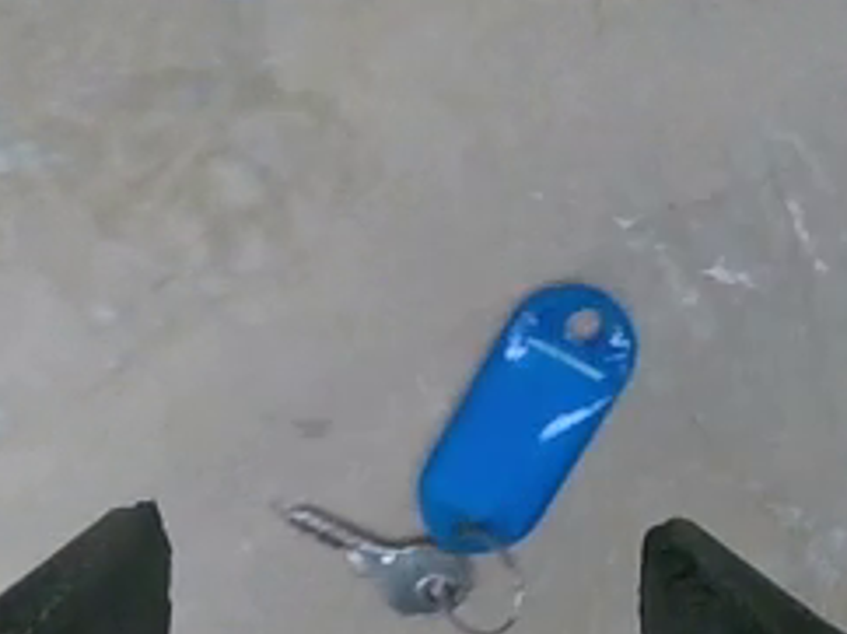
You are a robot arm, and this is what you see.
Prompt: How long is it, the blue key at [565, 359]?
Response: about 4.9cm

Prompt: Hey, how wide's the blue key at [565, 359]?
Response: about 2.1cm

